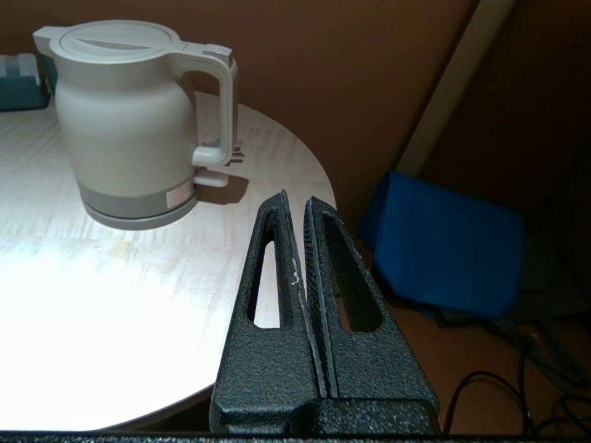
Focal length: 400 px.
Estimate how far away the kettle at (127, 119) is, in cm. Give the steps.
Physical size ~ 16.6 cm
Opposite edges: (65, 138), (237, 87)
Size in the image = sqrt((237 - 65)**2 + (138 - 87)**2) = 179 px
Distance = focal length * physical size / size in the image = 400 * 16.6 / 179 = 37.1 cm
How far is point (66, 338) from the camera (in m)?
0.324
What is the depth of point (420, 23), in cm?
61.9
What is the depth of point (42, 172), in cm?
47.4
